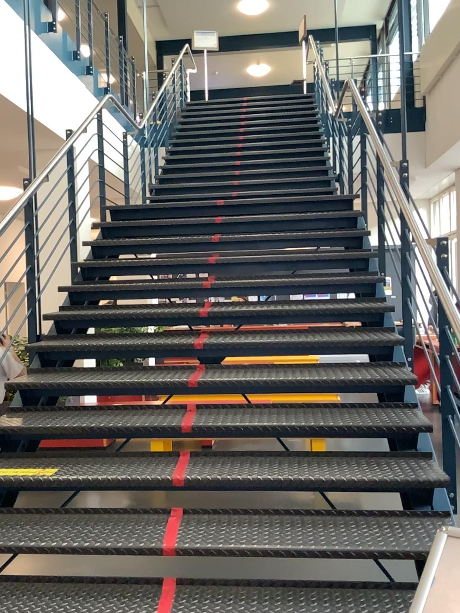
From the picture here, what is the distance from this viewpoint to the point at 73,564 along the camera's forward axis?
101 inches

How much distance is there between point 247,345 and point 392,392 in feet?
2.77

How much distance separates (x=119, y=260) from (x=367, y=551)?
2839mm

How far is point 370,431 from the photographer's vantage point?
3.17m

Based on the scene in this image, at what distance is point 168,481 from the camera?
9.75 feet

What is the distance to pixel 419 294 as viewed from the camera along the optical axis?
3.71 metres

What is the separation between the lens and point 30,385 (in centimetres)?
368

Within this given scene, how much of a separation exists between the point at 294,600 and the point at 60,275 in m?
2.74

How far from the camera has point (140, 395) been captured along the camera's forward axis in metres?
3.48

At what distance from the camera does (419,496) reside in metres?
2.78

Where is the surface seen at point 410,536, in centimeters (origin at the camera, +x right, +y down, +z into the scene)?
(70, 89, 258)

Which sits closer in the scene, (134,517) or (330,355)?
(134,517)

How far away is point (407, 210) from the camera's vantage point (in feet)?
10.3

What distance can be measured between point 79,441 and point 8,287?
997mm

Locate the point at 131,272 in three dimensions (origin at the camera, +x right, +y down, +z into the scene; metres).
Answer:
(-0.69, -0.24, 4.54)

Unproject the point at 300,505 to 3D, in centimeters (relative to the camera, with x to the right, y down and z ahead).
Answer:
(30, 85, 281)

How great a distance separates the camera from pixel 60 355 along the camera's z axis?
3.77 meters

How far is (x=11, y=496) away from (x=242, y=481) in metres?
1.04

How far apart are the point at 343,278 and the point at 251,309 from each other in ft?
2.39
